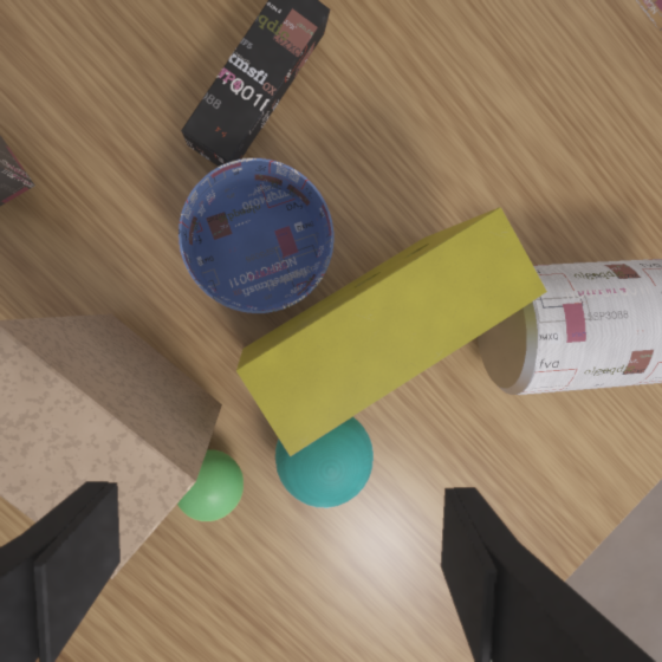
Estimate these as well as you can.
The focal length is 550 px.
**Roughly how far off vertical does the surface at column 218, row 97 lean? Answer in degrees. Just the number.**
90

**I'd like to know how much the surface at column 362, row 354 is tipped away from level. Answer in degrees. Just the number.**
0

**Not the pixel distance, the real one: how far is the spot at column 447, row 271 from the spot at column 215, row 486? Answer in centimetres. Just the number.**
17.0

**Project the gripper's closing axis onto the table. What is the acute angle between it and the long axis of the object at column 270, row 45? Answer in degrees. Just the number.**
58

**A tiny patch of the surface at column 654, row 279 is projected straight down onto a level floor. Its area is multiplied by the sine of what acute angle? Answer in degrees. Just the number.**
47

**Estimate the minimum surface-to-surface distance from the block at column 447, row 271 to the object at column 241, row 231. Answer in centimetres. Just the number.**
0.8

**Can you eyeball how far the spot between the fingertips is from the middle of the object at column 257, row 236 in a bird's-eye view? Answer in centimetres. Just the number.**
9.0

